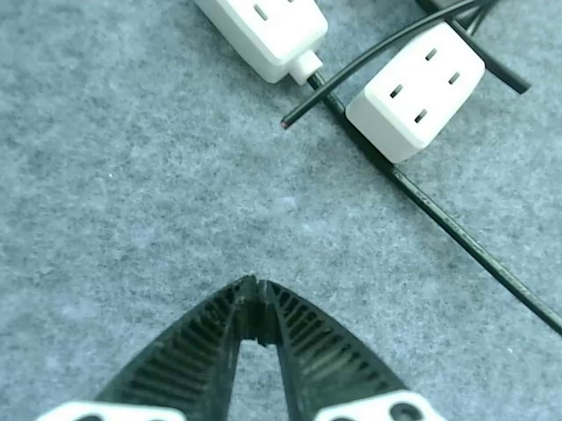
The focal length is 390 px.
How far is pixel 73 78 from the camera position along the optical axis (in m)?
0.14

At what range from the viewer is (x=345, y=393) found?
76 mm

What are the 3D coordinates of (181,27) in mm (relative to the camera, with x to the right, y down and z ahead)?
(-42, -69, 150)

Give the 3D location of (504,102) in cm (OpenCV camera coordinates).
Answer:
(8.8, -4.6, 16.5)

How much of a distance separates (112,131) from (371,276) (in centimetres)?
10.7

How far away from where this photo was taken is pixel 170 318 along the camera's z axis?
0.14m

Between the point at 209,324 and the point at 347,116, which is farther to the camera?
the point at 347,116

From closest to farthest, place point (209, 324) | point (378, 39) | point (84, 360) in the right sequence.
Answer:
point (209, 324)
point (84, 360)
point (378, 39)

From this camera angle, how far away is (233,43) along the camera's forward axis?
147mm

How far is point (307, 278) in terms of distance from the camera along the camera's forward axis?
0.14 metres

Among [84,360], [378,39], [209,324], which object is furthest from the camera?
[378,39]

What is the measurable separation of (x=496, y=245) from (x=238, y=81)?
0.389 ft

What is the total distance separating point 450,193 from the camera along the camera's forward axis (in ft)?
0.52

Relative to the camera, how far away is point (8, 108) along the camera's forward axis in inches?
5.44

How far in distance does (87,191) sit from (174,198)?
0.03 m

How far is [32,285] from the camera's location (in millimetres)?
132

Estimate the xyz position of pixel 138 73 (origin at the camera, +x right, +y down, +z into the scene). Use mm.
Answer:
(-56, -51, 145)

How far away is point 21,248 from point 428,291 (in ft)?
0.47

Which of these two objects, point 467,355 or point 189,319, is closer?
point 189,319

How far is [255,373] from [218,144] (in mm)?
83

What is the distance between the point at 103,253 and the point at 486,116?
156mm

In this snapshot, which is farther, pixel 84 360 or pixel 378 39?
pixel 378 39

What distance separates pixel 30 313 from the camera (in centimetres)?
13.1
